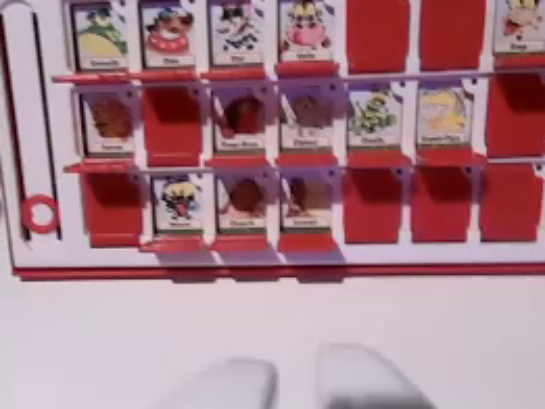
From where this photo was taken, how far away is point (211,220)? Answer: 14 inches
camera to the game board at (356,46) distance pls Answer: 13 inches
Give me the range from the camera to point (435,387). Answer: 13 inches
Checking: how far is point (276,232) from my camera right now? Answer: 14 inches
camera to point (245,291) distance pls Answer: 14 inches
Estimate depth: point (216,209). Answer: 14 inches
